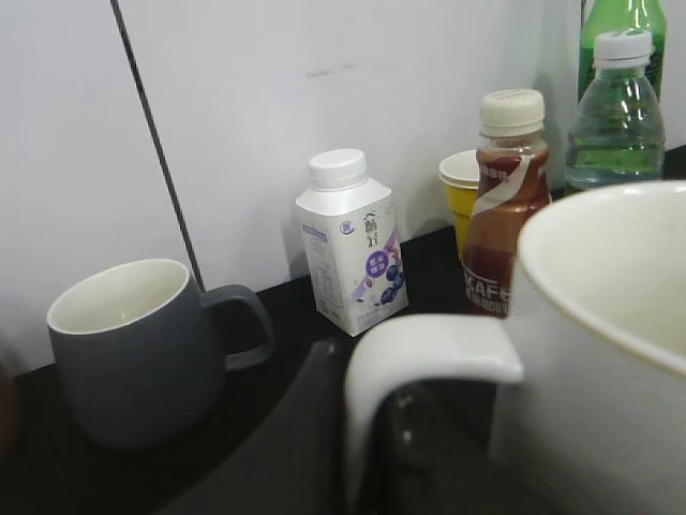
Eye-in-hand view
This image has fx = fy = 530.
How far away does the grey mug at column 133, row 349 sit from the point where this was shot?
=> About 10.8 inches.
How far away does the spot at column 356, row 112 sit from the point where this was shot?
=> About 16.8 inches.
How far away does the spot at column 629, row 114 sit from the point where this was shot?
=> About 12.6 inches.
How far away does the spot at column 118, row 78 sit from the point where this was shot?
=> About 13.8 inches.
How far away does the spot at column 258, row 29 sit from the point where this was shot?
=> About 14.8 inches.
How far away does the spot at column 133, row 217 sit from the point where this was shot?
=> About 15.0 inches.
